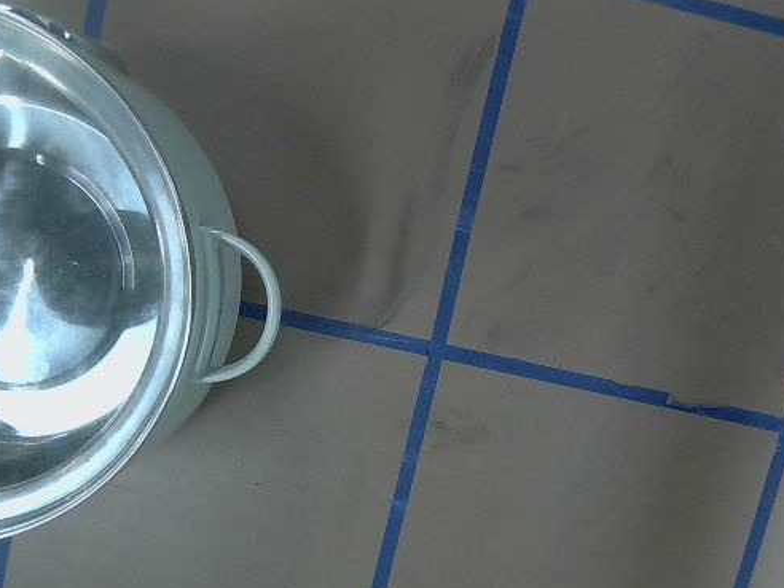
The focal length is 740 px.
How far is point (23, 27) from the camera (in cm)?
31.0
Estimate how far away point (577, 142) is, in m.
0.45
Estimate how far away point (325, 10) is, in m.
0.44
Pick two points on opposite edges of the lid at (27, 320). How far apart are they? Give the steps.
True size ≈ 22.1 cm
Edges: (27, 21), (27, 526)
Size in the image = 526 - 21 = 505 px
